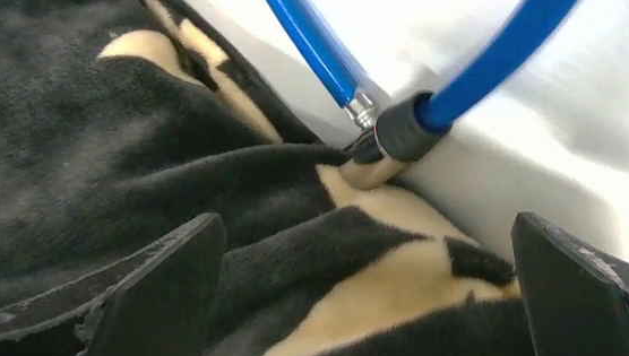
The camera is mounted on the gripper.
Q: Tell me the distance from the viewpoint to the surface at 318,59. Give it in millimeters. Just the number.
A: 202
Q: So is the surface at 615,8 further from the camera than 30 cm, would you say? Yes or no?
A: no
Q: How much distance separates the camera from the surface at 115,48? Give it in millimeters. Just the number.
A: 240
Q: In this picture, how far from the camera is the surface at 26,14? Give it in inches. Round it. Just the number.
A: 10
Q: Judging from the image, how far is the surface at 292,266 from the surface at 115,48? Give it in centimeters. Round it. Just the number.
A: 14
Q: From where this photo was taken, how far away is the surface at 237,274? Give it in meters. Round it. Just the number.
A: 0.18
